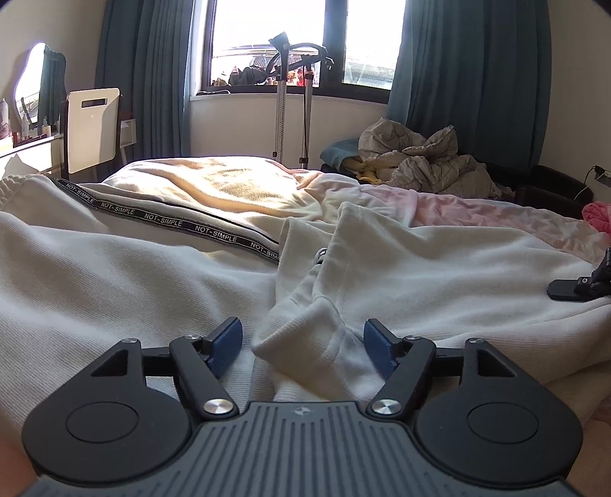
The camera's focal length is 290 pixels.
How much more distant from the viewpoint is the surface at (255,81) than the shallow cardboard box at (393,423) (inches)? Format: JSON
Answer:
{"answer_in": null}
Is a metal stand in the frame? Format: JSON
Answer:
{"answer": true}
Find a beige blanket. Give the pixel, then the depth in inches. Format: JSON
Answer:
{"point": [229, 184], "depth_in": 15.0}
